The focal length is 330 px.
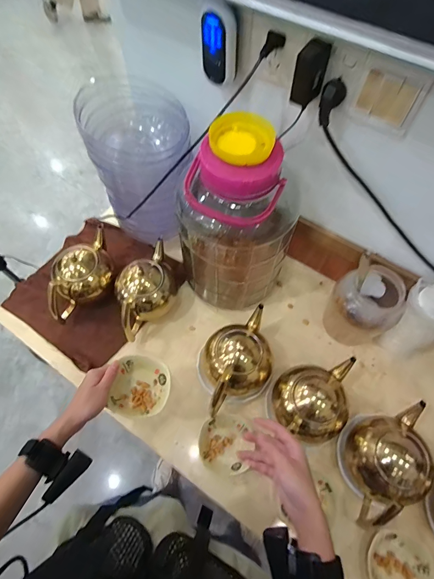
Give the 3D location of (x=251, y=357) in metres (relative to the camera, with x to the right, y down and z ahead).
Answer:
(0.062, 0.123, 0.604)

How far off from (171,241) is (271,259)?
278 mm

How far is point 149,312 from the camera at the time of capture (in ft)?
2.298

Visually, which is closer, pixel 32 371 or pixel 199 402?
pixel 199 402

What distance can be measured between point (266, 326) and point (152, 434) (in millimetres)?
319

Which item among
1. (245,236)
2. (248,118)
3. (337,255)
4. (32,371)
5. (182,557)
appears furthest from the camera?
(32,371)

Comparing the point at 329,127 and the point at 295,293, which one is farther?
the point at 295,293

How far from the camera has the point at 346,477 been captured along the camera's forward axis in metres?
0.573

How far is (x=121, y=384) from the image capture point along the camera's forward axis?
1.819 feet

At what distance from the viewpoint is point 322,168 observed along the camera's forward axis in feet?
2.021

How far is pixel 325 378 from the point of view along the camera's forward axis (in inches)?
23.61

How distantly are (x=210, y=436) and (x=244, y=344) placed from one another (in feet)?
0.593

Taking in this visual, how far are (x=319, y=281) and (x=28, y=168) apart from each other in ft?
6.183

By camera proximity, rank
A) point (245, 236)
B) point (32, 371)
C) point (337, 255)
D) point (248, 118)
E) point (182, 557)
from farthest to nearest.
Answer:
point (32, 371), point (337, 255), point (245, 236), point (248, 118), point (182, 557)

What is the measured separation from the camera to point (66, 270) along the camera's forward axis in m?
0.681

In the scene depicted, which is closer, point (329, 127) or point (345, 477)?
point (329, 127)

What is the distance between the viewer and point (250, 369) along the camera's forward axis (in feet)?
1.949

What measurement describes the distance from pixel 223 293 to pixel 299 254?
0.208 meters

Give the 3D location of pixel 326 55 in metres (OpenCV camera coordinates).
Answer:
(0.143, -0.307, 0.437)

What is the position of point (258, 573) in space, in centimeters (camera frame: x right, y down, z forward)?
(5.7, 39.1, 45.9)

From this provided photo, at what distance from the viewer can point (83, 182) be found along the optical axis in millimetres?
1893

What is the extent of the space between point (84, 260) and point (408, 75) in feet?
2.026

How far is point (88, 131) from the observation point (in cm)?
60.9
